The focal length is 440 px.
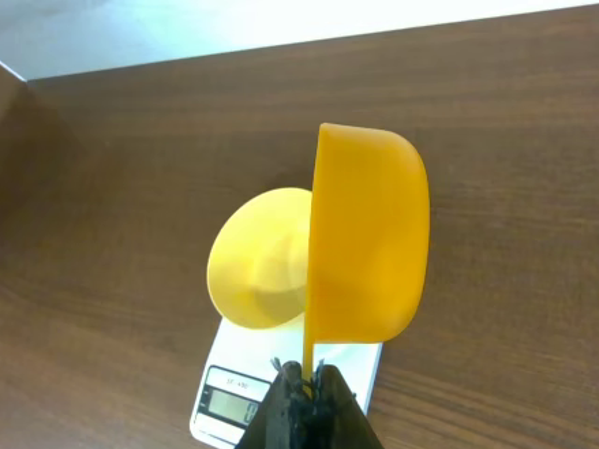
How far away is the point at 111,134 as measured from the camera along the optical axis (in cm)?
70.5

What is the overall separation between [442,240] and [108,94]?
64.2 centimetres

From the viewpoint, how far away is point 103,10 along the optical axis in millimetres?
672

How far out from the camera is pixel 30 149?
2.629 feet

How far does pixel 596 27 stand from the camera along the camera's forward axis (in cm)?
41.0

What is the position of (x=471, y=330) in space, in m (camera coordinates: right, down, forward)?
(0.133, 0.082, 0.338)

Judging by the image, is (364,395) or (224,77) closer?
(364,395)

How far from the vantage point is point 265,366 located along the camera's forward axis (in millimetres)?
375

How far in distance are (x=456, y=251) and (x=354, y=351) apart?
12.1 cm

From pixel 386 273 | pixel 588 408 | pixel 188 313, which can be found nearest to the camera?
pixel 386 273

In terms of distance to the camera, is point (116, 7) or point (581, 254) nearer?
point (581, 254)

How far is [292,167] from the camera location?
501 mm

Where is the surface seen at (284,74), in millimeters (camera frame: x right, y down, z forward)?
(-19, -198, 583)

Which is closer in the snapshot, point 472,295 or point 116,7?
point 472,295

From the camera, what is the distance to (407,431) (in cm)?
32.5

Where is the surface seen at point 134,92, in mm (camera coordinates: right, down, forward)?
(-270, -217, 733)

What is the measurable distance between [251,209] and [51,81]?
746 mm

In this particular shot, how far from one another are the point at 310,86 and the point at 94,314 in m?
0.378

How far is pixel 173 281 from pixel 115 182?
22.3 cm

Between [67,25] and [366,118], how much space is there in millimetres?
560

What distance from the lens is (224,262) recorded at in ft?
1.251

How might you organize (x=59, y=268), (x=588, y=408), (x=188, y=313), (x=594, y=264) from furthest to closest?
(x=59, y=268), (x=188, y=313), (x=594, y=264), (x=588, y=408)

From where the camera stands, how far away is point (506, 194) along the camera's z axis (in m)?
0.375
